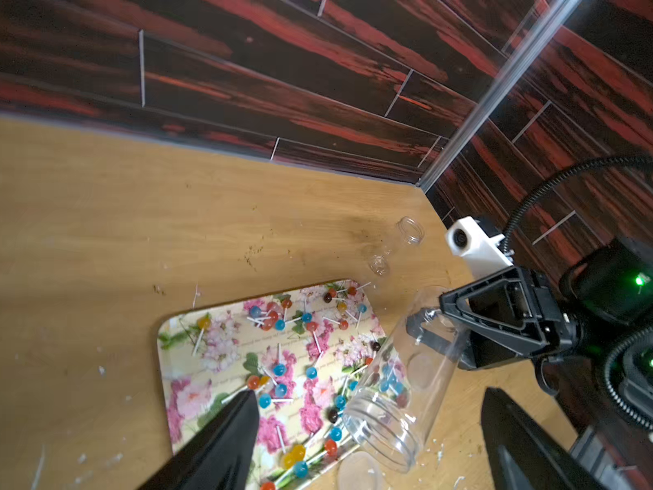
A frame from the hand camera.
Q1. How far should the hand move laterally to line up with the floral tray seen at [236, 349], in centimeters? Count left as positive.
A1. 16

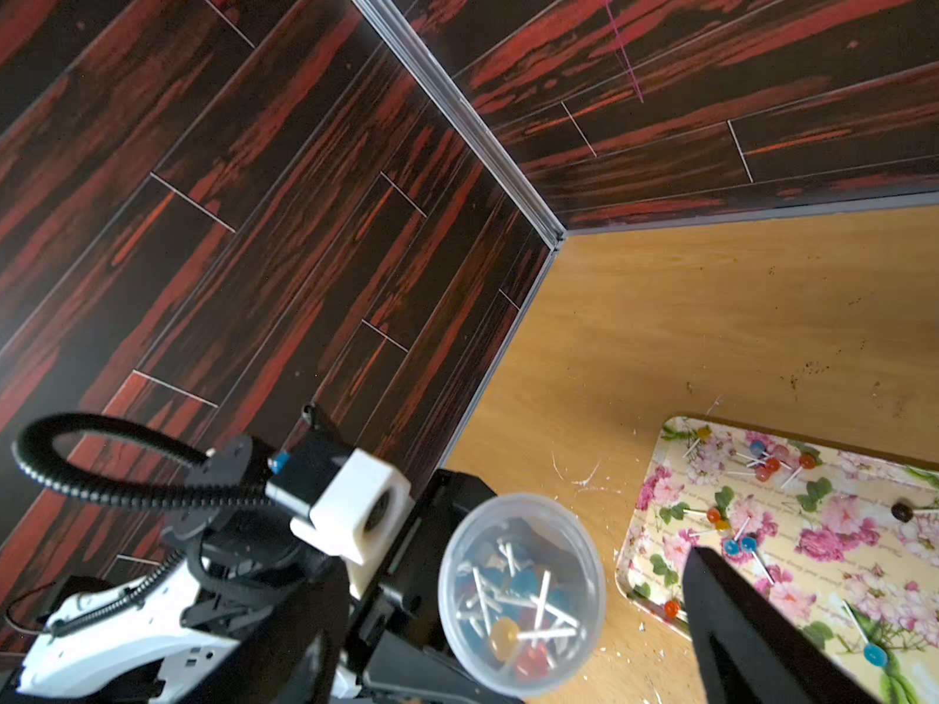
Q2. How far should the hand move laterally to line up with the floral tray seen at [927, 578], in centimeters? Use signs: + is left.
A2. -33

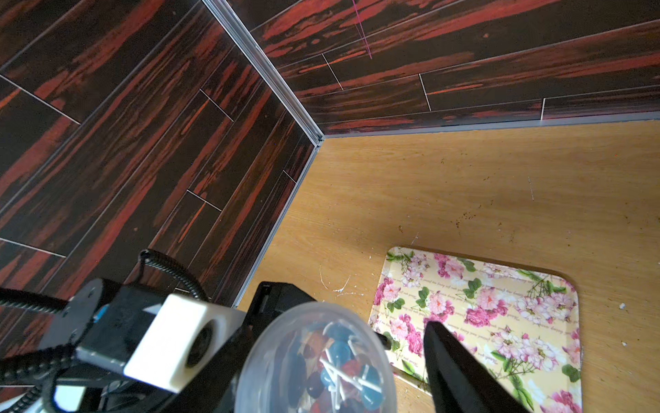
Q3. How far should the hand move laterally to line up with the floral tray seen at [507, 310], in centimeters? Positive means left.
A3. -27

